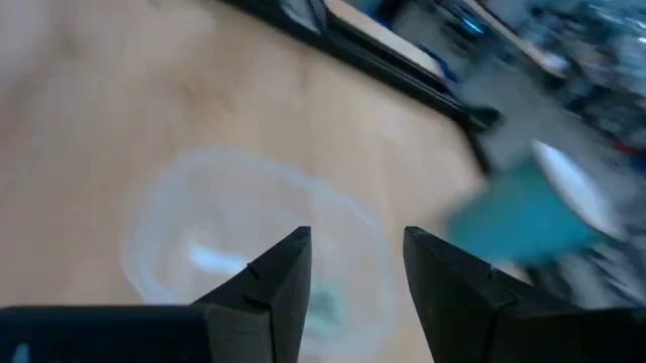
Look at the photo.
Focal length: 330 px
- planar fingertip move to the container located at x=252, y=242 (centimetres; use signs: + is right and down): -5.9, 5.9
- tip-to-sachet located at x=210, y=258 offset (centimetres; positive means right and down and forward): -8.0, 5.7, 7.3
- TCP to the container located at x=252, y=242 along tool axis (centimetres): 9.6
